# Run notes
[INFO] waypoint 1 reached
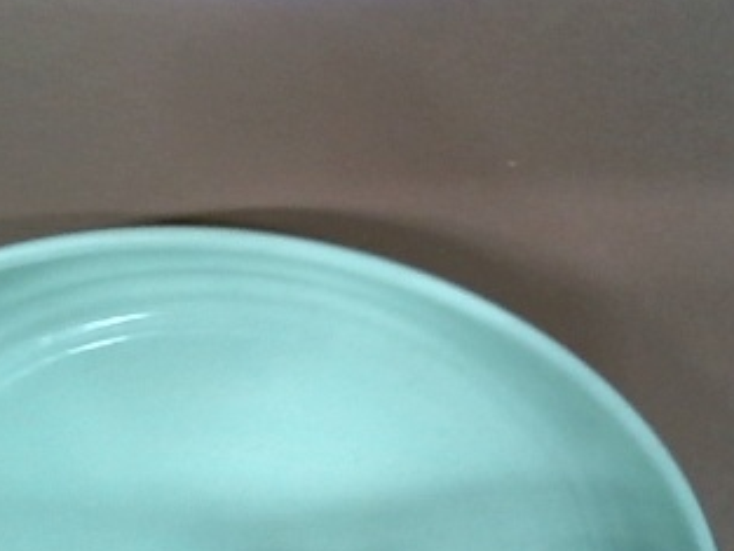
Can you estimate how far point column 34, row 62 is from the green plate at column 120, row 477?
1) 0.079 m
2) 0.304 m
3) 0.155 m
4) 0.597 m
1
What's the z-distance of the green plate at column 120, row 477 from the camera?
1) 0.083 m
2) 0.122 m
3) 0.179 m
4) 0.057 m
3
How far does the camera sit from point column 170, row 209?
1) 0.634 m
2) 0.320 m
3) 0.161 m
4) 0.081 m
3
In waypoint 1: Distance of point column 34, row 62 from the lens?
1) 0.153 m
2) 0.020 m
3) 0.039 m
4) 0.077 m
1
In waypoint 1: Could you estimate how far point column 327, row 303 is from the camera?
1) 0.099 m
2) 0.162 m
2
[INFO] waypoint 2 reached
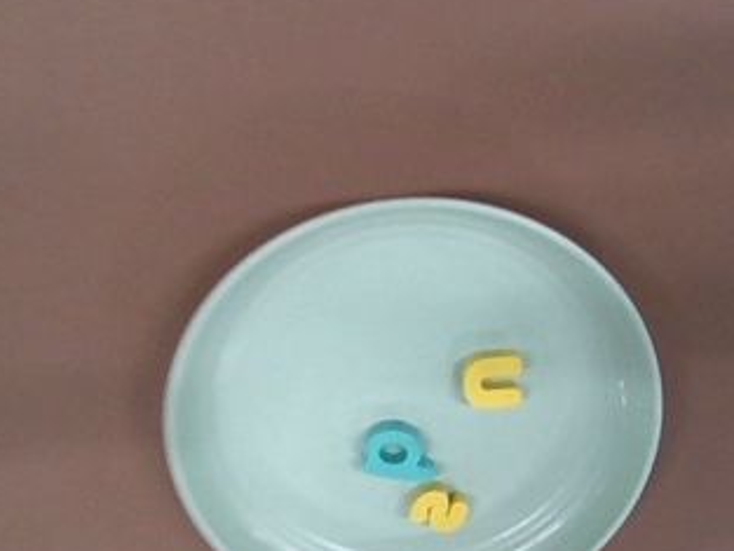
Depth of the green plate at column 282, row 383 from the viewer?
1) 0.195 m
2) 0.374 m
2
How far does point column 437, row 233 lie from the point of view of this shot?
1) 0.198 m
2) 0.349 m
2
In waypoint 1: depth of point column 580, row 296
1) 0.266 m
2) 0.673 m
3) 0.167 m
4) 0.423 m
3
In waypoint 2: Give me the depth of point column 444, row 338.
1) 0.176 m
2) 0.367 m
2
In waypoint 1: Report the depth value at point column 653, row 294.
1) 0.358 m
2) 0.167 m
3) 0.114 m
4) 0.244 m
2
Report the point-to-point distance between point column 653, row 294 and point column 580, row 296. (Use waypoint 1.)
0.014 m
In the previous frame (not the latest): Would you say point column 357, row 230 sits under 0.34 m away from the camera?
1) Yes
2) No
1
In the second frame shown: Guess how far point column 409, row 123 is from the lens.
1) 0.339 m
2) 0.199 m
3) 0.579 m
1
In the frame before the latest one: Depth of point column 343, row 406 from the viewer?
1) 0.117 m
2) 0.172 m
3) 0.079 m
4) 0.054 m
2
